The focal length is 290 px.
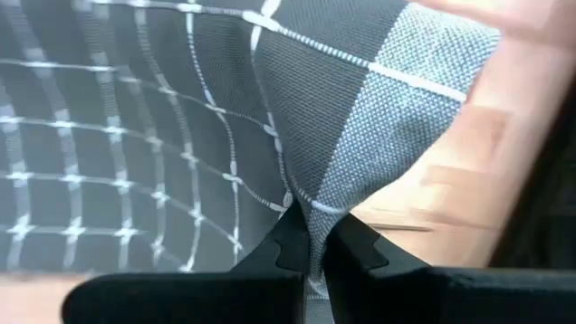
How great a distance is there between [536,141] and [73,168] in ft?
1.035

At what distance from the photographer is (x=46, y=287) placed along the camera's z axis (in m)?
0.213

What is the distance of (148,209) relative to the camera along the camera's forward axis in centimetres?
20.1

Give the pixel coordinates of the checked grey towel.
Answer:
(225, 135)

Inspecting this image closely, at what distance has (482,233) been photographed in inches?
8.83

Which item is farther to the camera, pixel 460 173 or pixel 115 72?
pixel 460 173

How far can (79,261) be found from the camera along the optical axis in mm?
207

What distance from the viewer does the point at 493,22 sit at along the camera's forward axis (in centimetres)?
18.0

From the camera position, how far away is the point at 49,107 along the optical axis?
17.4cm

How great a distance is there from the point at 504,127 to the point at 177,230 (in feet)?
0.777

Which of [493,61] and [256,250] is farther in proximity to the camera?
[493,61]

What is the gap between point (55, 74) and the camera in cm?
16.8

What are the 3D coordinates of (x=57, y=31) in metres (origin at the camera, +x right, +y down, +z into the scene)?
(-0.126, -0.071, 0.158)

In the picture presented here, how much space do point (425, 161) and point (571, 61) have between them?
11.1cm

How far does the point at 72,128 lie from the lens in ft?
0.591

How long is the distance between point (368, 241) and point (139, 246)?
18.9 centimetres

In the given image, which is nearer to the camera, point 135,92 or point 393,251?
point 393,251

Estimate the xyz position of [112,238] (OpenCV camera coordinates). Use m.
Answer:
(-0.123, 0.054, 0.204)
